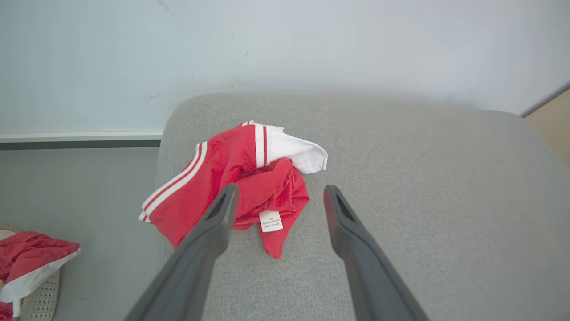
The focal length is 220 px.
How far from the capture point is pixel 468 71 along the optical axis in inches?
20.58

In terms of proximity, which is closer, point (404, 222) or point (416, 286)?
point (416, 286)

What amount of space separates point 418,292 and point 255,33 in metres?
0.52

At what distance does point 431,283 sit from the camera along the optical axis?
290mm

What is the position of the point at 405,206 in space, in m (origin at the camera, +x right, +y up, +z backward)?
(0.195, -0.045, -0.338)

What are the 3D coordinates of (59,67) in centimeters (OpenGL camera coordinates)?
(-48.8, 24.4, -45.2)

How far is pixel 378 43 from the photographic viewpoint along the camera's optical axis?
459mm

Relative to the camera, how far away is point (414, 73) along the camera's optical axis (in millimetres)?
528

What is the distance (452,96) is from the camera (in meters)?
0.59

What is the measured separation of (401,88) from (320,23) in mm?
289

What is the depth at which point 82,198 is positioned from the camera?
60.8 centimetres

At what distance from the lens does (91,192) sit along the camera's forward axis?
621mm

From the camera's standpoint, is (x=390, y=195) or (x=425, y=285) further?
(x=390, y=195)

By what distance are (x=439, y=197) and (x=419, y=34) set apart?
1.138 ft

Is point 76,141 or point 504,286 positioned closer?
point 504,286

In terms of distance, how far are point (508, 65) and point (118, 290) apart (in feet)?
3.68

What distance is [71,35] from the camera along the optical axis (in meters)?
0.40
